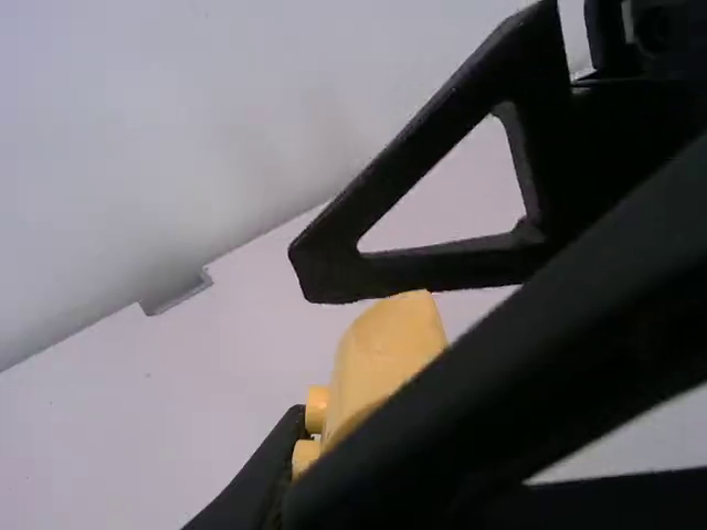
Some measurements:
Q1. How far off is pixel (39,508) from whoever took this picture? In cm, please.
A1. 27.4

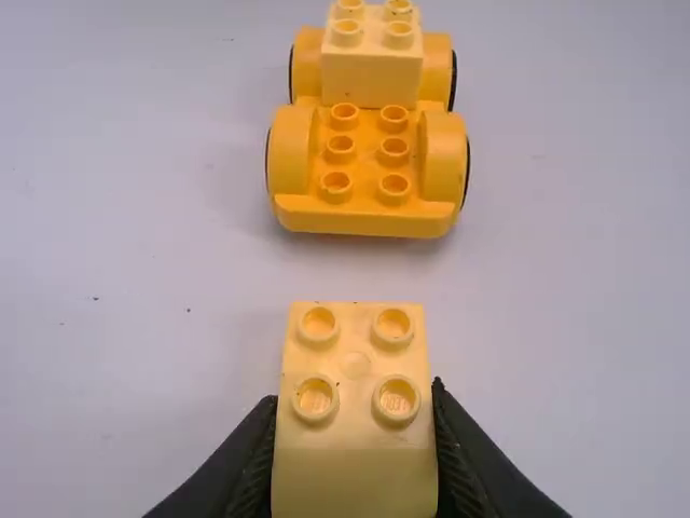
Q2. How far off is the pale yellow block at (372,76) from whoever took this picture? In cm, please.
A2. 13.4

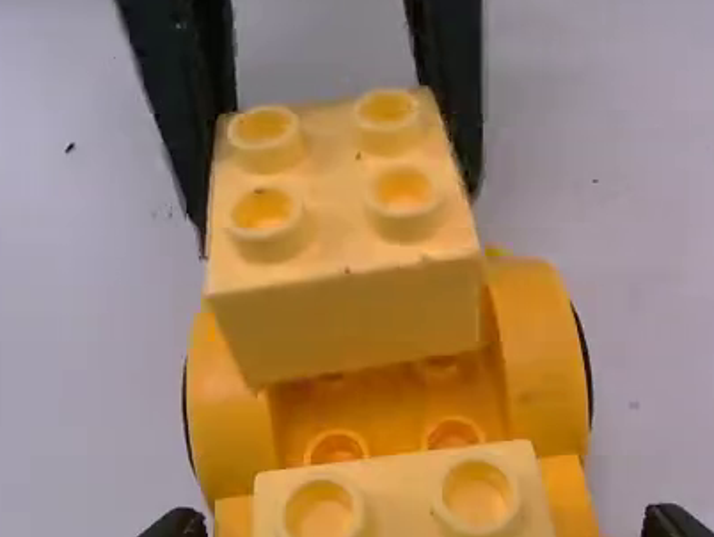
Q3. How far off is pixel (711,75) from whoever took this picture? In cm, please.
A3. 17.8

